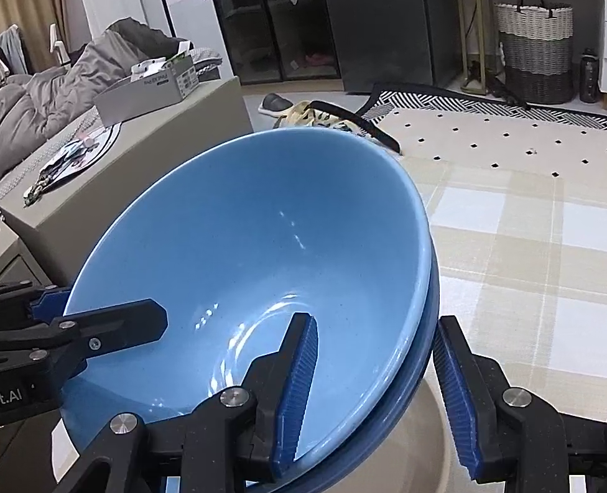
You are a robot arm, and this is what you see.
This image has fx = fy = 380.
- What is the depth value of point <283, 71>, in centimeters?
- 204.9 cm.
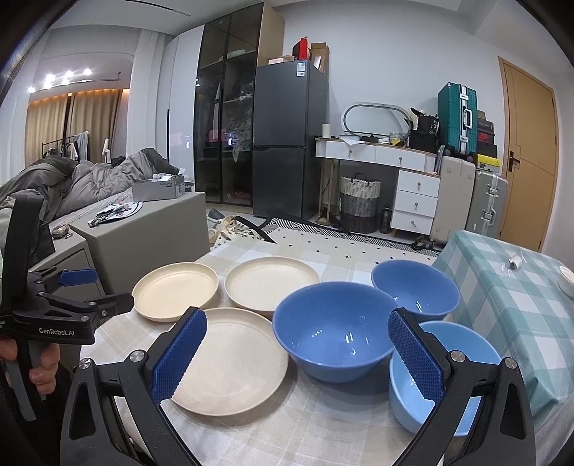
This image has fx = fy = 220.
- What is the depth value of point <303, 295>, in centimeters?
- 32.6 cm.
